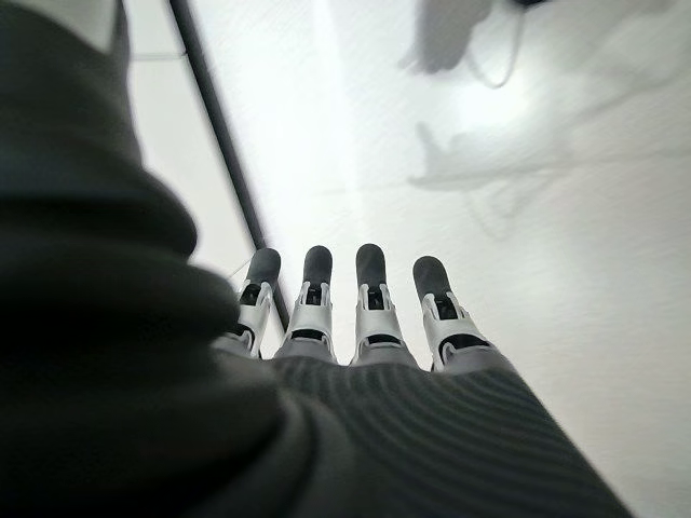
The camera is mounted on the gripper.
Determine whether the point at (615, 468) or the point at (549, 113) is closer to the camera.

the point at (549, 113)

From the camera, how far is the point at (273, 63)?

roughly 0.554 m

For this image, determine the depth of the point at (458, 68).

roughly 0.456 m

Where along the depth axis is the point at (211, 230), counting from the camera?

roughly 0.561 m

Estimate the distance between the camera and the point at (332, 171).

roughly 0.609 m

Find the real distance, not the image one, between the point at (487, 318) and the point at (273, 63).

roughly 0.617 m

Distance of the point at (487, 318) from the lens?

roughly 0.629 m

